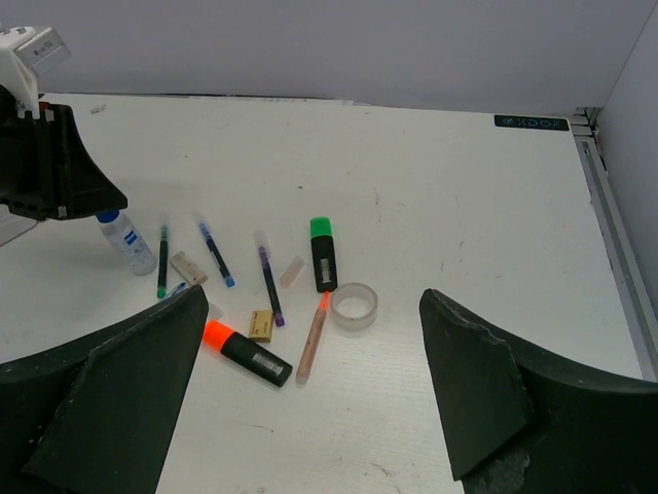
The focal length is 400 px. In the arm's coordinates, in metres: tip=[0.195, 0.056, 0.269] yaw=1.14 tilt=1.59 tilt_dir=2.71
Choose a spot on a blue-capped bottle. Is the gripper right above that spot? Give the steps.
Blue-capped bottle: at (117, 226)
Going straight down, the gripper lands at: (348, 466)
Gap right in the picture ≈ -0.242 m
Gap up in the picture ≈ 0.219 m
Picture right, in the arm's axes = (cos(yaw), sin(yaw)) = (cos(1.14), sin(1.14)) = (0.418, 0.909)
Picture up, in the arm's axes = (-sin(yaw), cos(yaw)) = (-0.909, 0.418)
Move = gap right · picture right + gap up · picture up = -0.242 · (0.418, 0.909) + 0.219 · (-0.909, 0.418) = (-0.300, -0.128) m
Goal = tip + move = (0.195, 0.056) + (-0.300, -0.128) = (-0.105, -0.072) m
Distance to move = √((-0.300)² + (-0.128)²) = 0.326 m
Lined up (within 0.02 m)? 0.326 ≥ 0.02, so no
